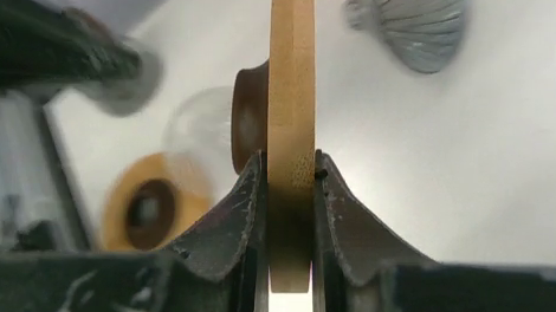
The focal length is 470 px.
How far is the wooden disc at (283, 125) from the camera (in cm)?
12.3
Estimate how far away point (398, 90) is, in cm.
39.5
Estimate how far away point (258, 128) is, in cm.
15.2
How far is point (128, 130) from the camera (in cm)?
50.4
